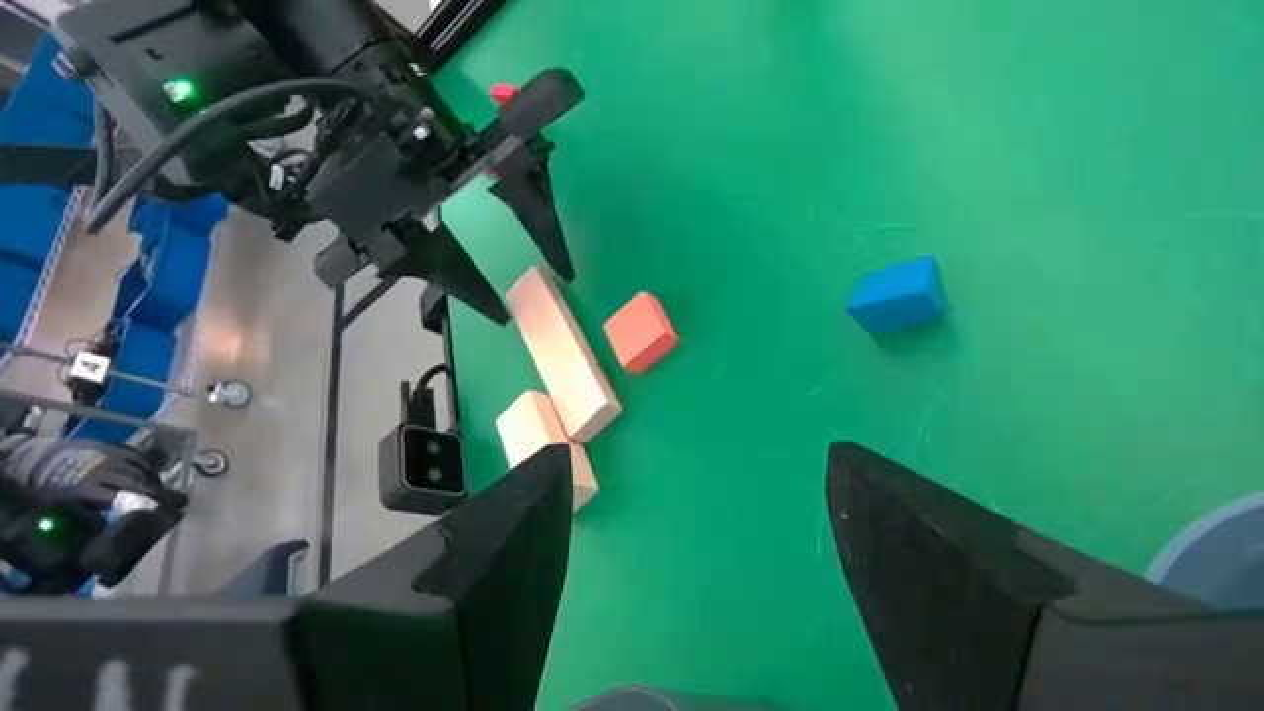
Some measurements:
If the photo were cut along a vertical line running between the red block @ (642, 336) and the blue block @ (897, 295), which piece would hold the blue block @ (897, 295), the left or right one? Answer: right
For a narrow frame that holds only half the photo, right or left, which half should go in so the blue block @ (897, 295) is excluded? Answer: left
